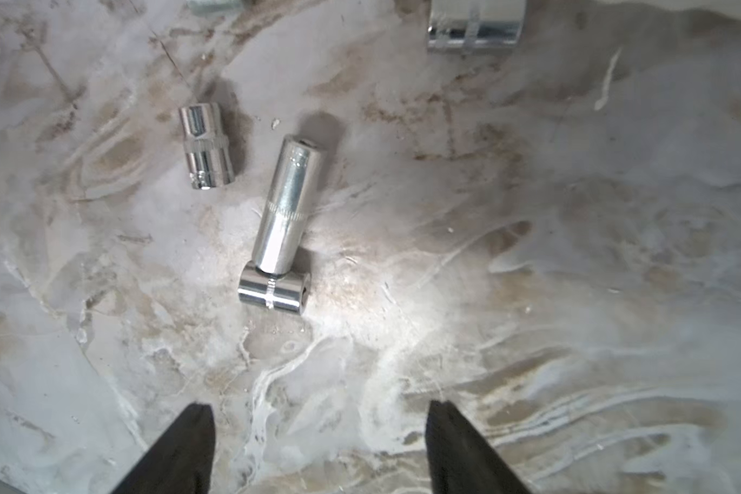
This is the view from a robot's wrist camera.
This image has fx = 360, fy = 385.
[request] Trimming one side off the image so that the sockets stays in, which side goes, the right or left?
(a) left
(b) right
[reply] b
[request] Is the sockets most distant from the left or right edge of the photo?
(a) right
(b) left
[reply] a
